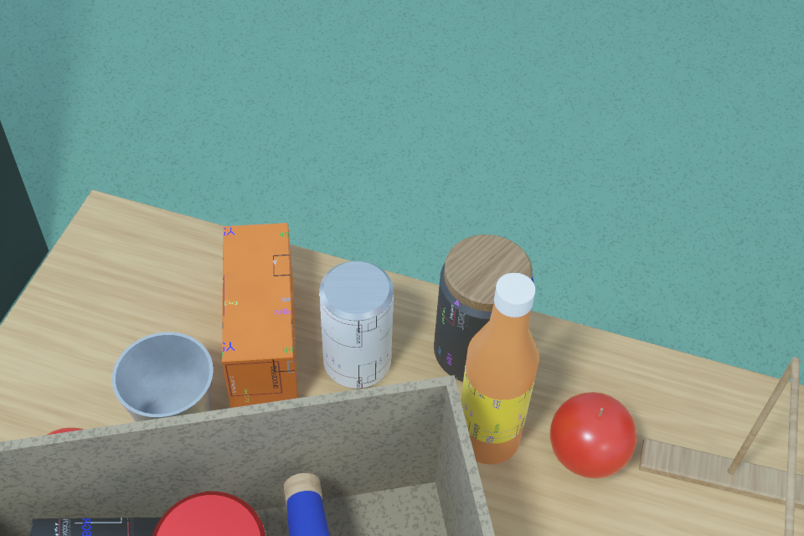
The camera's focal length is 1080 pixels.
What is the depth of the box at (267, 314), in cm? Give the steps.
True size ≈ 6.4 cm
Opposite edges: (222, 316), (293, 313)
Apparent size = √((293 − 222)² + (316 − 313)²) = 71 px
Depth = focal length × true size / apparent size = 1080 × 6.4 / 71 = 97.4 cm
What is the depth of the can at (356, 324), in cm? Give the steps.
True size ≈ 6.3 cm
Opposite edges: (322, 324), (392, 324)
Apparent size = 392 − 322 = 70 px
Depth = focal length × true size / apparent size = 1080 × 6.3 / 70 = 97.2 cm
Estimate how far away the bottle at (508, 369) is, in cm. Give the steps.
True size ≈ 5.8 cm
Opposite edges: (466, 360), (535, 376)
Apparent size = √((535 − 466)² + (376 − 360)²) = 71 px
Depth = focal length × true size / apparent size = 1080 × 5.8 / 71 = 88.2 cm
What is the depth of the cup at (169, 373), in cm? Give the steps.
True size ≈ 8.7 cm
Opposite edges: (113, 382), (212, 368)
Apparent size = √((212 − 113)² + (382 − 368)²) = 100 px
Depth = focal length × true size / apparent size = 1080 × 8.7 / 100 = 94.0 cm
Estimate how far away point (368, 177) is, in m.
2.300
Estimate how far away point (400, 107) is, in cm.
243.3
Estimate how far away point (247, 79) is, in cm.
247.6
